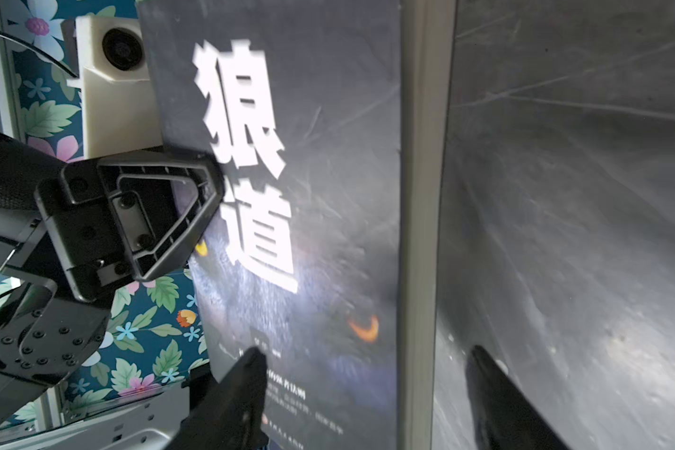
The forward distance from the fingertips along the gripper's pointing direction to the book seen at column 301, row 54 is forty-five millimetres.
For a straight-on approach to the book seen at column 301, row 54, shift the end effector seventeen millimetres left and seventy-five millimetres up.
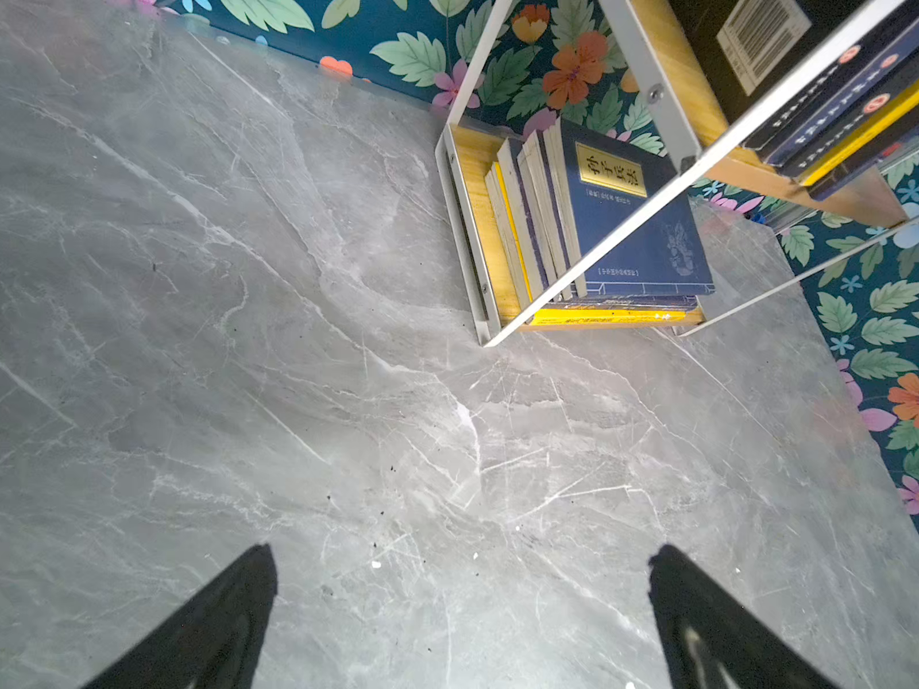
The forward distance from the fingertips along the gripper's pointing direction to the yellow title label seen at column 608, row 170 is two hundred eighty-nine millimetres.
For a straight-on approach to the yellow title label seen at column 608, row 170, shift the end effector one hundred twenty-five millimetres right and sixty-eight millimetres up.
